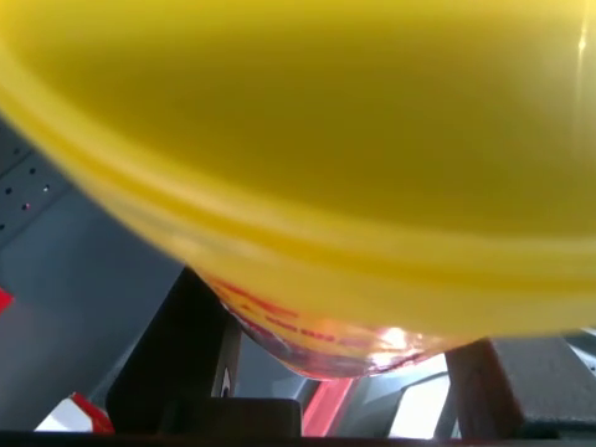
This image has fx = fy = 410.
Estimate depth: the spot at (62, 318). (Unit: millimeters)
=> 331 millimeters.
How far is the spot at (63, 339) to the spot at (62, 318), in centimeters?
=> 1.8 centimeters.
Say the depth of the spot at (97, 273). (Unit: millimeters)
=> 353 millimeters.
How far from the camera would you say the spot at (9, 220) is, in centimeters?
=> 35.6 centimeters.
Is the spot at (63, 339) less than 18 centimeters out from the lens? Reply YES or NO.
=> NO.
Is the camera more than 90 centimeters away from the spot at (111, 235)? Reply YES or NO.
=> NO.
